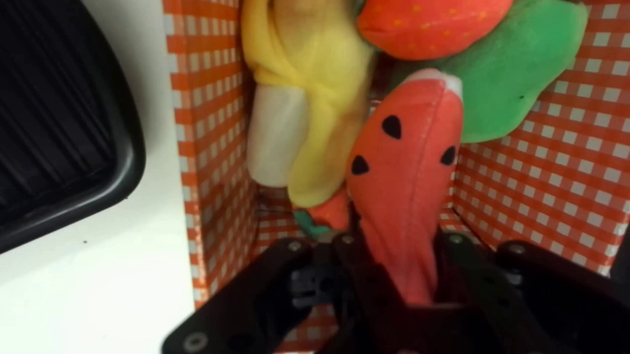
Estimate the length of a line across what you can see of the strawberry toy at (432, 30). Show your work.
True span ≈ 4.6 cm
Endpoints: (359, 30), (491, 30)
Apparent span = 491 - 359 = 132 px
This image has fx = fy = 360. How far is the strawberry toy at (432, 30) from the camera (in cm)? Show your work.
Depth = focal length * true span / apparent span = 360 * 4.6 / 132 = 12.5 cm
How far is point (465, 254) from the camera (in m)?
0.116
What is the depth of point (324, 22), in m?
0.137
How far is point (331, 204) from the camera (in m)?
0.164
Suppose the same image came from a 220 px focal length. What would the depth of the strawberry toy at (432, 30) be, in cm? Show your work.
Depth = focal length * true span / apparent span = 220 * 4.6 / 132 = 7.7 cm
